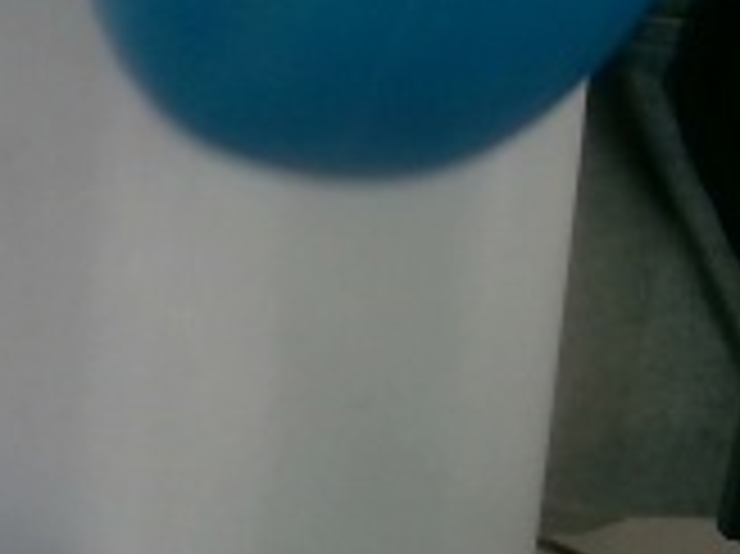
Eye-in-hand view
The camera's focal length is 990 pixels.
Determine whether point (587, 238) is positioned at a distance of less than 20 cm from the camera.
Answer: No.
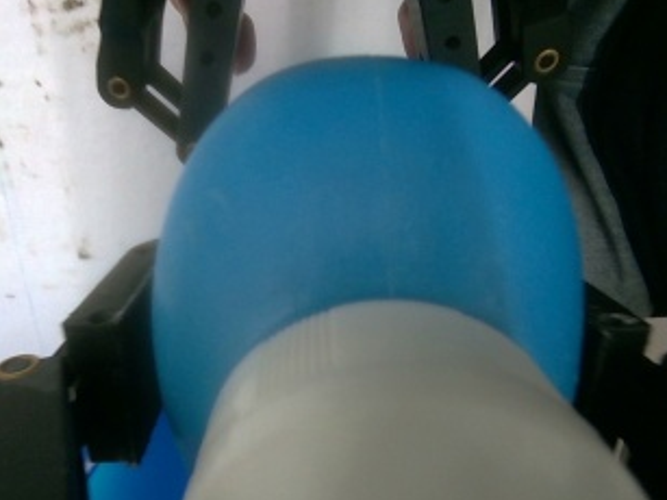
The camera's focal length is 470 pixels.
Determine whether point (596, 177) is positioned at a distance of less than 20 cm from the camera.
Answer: No.
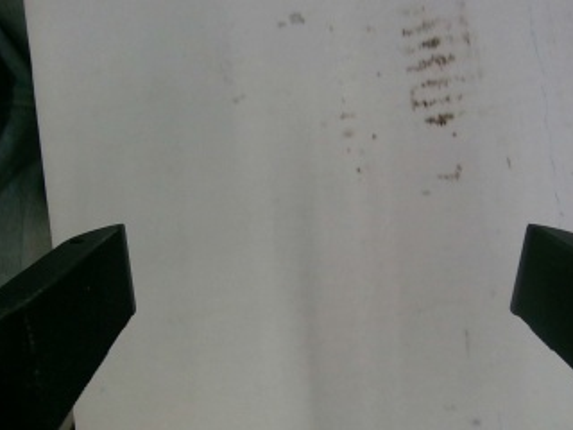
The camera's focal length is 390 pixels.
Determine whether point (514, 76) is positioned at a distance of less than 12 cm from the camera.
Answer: No.
